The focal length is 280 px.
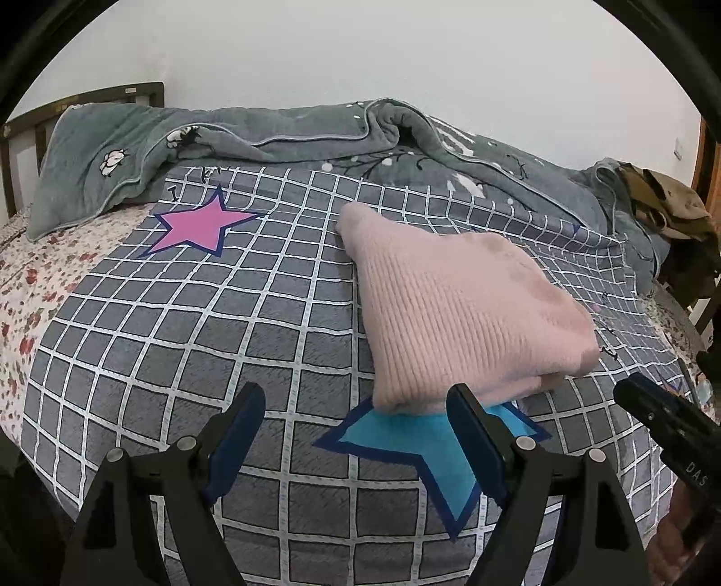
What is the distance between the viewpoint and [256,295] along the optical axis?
9.32 inches

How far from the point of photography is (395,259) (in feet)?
0.660

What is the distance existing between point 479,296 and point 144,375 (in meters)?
0.244

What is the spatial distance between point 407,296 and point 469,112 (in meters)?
0.830

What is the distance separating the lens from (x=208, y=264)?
262 mm

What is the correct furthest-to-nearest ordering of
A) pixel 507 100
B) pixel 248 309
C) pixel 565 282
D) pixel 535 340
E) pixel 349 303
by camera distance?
1. pixel 507 100
2. pixel 565 282
3. pixel 349 303
4. pixel 248 309
5. pixel 535 340

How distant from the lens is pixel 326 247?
330 millimetres

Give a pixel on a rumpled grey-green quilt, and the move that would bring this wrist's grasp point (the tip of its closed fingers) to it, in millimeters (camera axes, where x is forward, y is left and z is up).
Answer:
(280, 135), offset (284, 138, 357)

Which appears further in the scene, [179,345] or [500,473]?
[179,345]

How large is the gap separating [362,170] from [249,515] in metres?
0.501

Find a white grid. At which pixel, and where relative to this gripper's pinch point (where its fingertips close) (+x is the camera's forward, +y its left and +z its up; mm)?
(180, 329), offset (60, 141, 22)

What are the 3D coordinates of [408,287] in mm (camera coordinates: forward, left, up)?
(181, -35, 17)

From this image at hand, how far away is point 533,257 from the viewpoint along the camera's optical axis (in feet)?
1.385

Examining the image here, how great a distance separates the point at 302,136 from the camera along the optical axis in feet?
1.391

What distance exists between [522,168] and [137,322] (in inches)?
28.93

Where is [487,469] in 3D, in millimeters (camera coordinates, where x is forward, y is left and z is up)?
(70, -41, -49)

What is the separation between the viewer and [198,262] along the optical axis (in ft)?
0.867

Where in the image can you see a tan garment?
[667, 203]

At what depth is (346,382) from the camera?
18.5cm

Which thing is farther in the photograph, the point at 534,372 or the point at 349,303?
the point at 349,303
